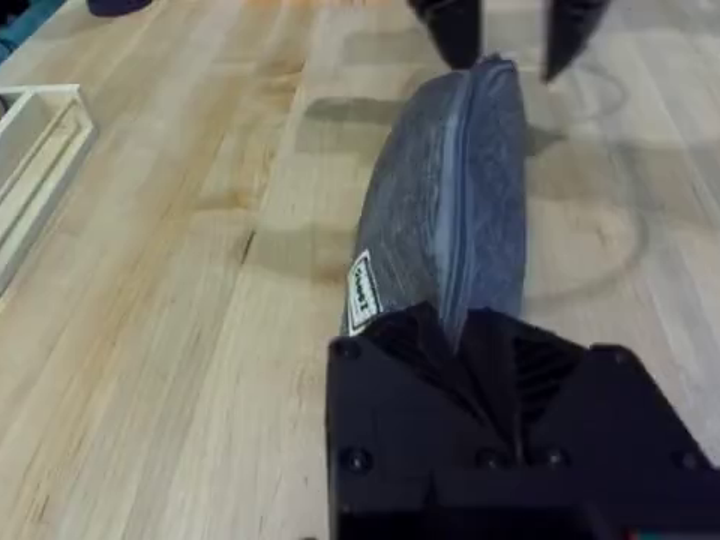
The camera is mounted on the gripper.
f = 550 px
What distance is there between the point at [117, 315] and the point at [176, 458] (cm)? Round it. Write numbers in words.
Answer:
ten centimetres
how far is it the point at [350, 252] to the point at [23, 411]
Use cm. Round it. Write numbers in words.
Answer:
nineteen centimetres
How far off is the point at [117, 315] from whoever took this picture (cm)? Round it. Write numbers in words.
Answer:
thirty centimetres
